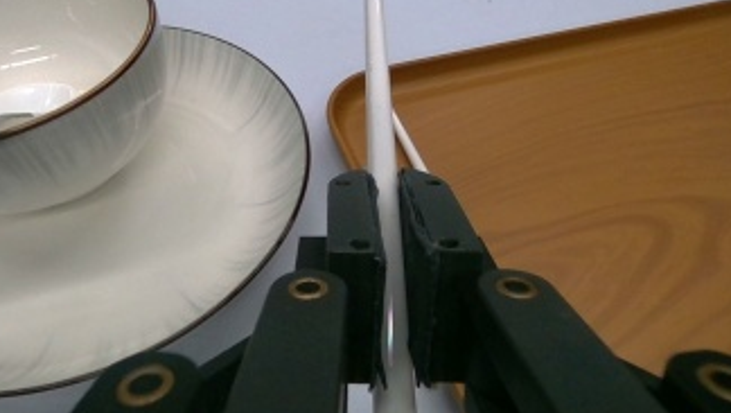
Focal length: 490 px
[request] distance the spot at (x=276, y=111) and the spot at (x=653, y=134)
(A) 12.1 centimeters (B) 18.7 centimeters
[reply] B
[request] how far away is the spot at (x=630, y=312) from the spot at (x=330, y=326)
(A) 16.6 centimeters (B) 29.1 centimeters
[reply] A
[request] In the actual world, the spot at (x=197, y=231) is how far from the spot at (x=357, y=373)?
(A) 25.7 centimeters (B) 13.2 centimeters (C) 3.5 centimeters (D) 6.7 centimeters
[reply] B
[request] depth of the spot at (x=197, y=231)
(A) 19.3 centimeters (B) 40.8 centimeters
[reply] A
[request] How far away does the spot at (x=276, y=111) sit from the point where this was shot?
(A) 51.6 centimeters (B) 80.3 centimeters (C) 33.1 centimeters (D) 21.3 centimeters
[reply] D
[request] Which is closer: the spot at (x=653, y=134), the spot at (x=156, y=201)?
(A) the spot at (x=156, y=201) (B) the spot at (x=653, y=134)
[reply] A
